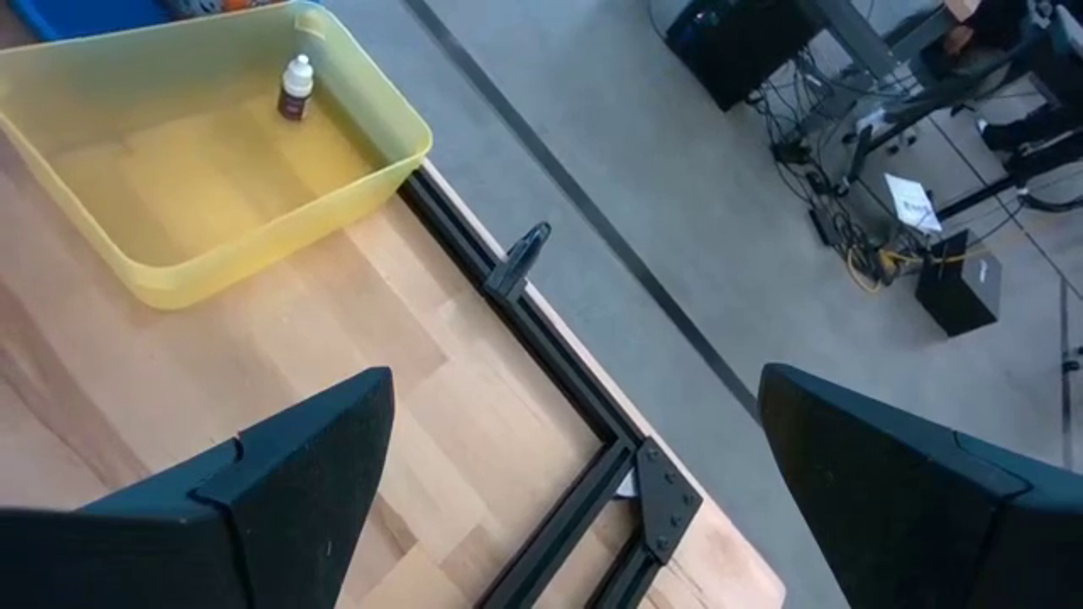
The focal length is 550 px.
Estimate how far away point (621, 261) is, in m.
1.72
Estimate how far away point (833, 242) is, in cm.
239.3
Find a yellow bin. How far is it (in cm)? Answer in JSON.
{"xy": [200, 185], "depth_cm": 32.6}
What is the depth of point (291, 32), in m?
0.35
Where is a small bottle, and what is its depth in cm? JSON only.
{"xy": [295, 93], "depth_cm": 35.3}
